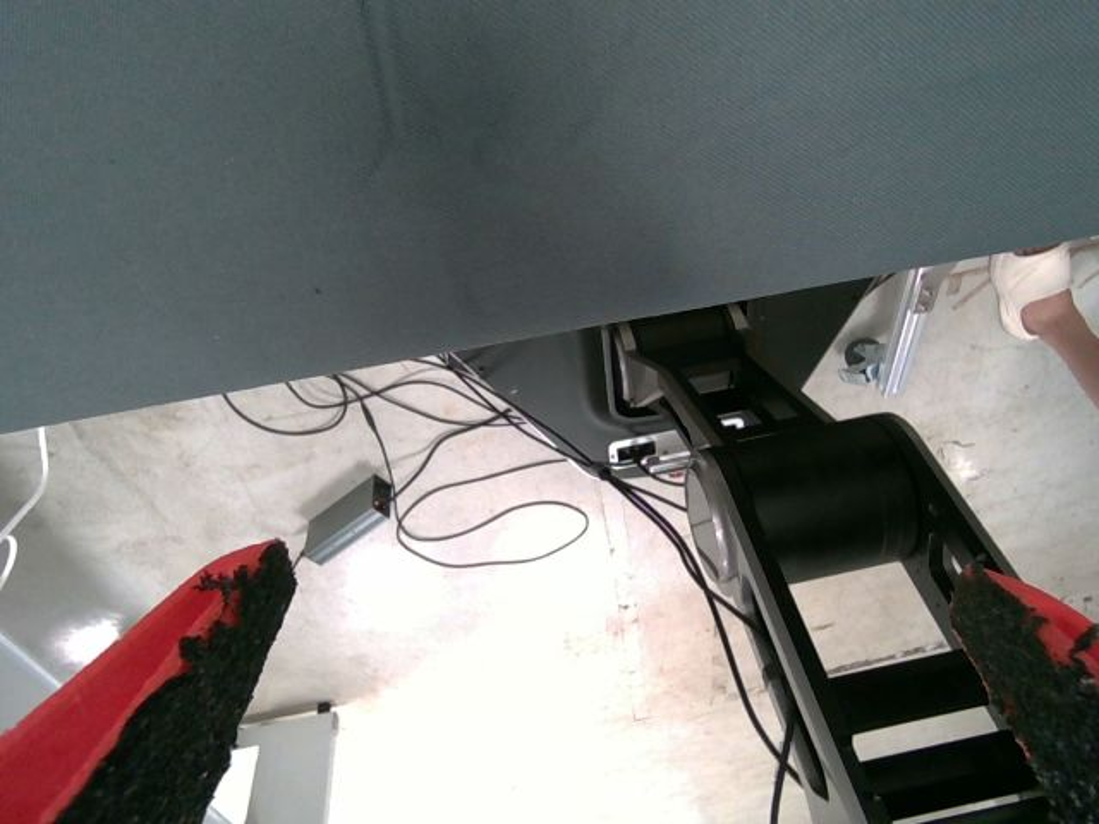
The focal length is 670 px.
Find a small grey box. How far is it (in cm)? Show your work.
Position in the image: (349, 519)
Edges: (303, 553), (392, 486)
Size in pixels = √((392 - 303)² + (553 - 486)²) = 111 px
Physical size ≈ 22.8 cm
Depth = focal length × physical size / size in pixels = 670 × 22.8 / 111 = 137.6 cm
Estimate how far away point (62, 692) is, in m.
0.064
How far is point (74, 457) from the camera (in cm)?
122.5
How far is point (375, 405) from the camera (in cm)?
124.7
